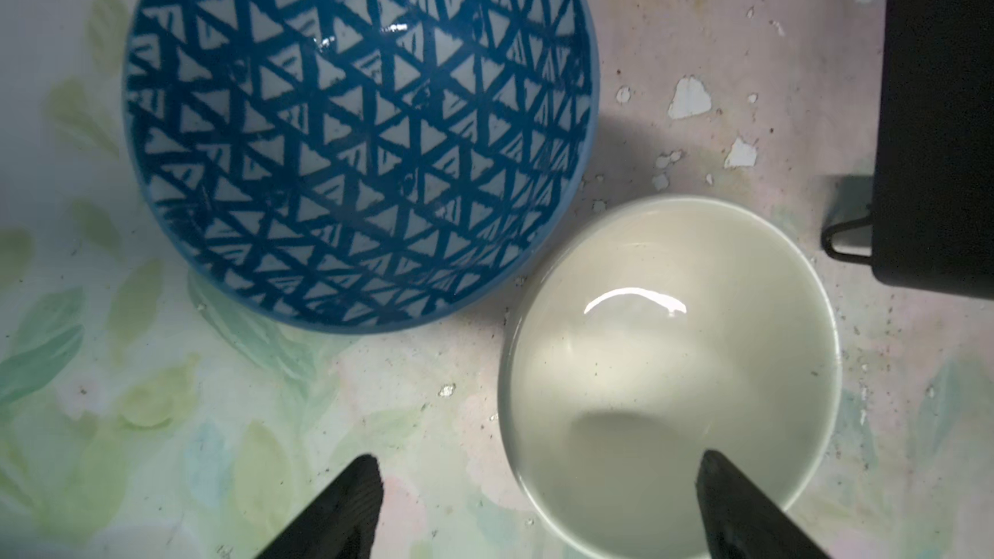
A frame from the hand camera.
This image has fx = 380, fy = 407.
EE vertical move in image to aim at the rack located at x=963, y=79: up
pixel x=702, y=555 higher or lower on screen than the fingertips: lower
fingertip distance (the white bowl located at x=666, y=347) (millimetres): 109
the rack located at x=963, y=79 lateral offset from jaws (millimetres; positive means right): 146
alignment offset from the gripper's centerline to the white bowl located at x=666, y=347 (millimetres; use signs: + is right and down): [62, 39]
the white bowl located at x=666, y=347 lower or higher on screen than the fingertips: higher
